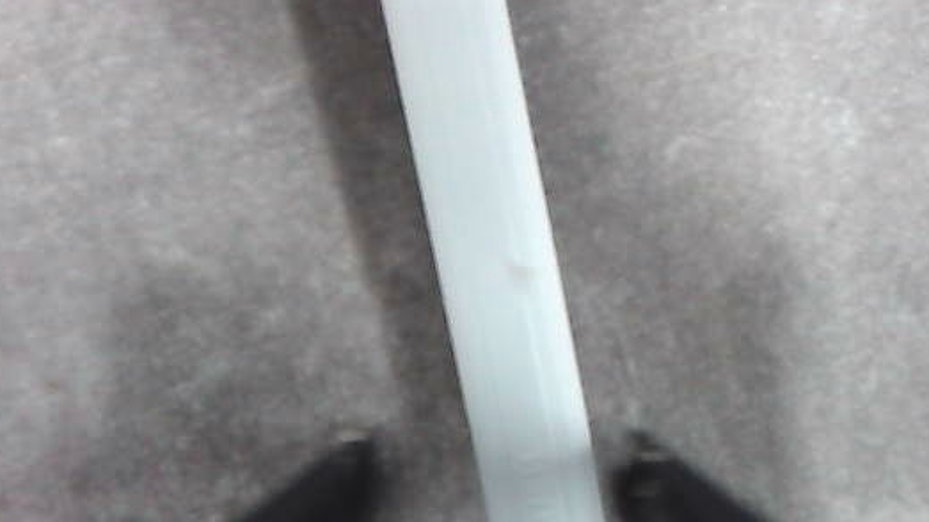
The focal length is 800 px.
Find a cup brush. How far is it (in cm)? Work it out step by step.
Pixel: (485, 258)
Edges: (441, 292), (558, 269)
Size in the image = sqrt((558 - 441)**2 + (292 - 269)**2) = 119 px
Physical size ~ 1.8 cm
Distance = focal length * physical size / size in the image = 800 * 1.8 / 119 = 12.1 cm
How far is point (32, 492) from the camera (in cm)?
13.3
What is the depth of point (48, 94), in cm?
13.8
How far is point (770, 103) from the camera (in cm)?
14.4
